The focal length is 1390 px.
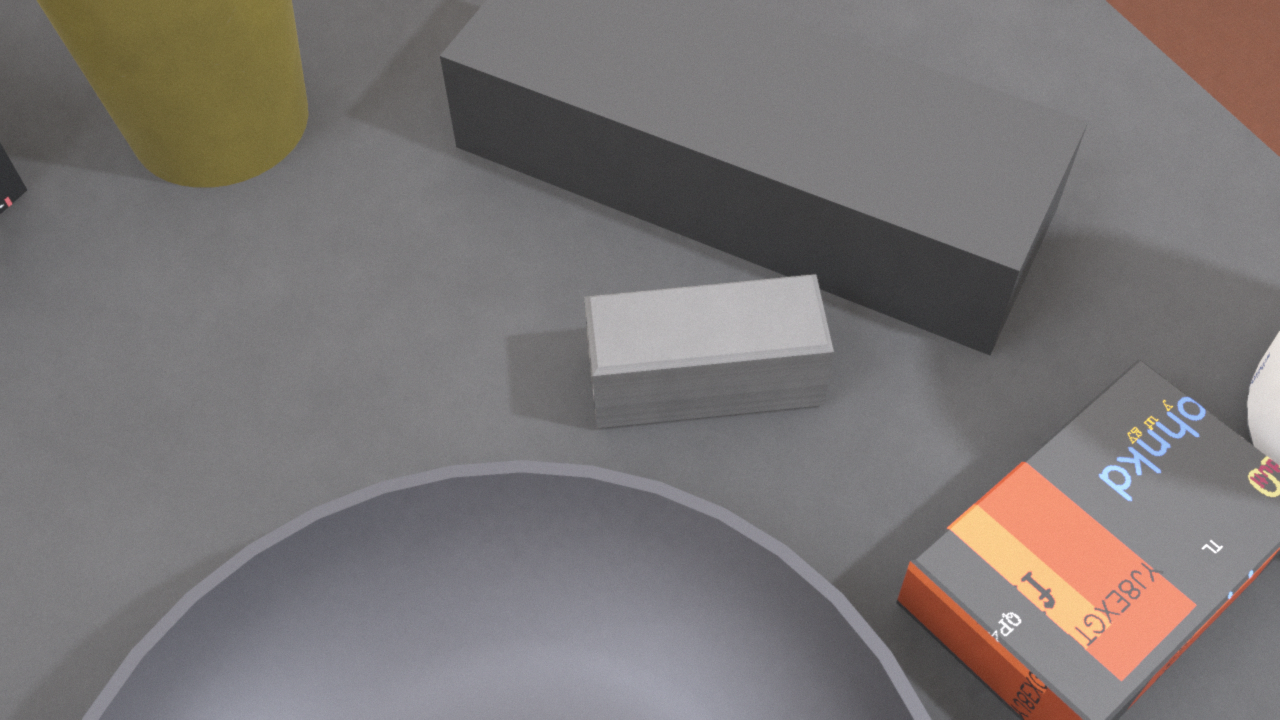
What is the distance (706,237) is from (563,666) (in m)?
0.126

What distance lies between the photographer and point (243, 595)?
288mm

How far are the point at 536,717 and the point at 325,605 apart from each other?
0.051 m

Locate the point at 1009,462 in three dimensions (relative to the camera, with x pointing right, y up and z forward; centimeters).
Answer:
(8.9, -2.5, 33.6)

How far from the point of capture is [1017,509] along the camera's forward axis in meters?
0.302

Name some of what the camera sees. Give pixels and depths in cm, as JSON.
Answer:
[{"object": "block", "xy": [773, 147], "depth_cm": 34.7}]

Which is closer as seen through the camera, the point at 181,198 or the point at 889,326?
the point at 889,326

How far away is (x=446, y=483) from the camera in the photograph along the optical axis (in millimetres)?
298

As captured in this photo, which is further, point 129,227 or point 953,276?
point 129,227

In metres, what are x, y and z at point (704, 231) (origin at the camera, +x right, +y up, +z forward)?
(0.017, 0.034, 0.370)

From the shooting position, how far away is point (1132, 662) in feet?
0.927

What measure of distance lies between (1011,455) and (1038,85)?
12.7 cm

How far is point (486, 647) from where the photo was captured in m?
0.303

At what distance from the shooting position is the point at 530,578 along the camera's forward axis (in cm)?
30.4

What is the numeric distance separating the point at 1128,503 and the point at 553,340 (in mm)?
145

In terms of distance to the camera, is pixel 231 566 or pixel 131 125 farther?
pixel 131 125

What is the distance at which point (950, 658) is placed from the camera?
0.308 m

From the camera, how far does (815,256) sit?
14.02 inches
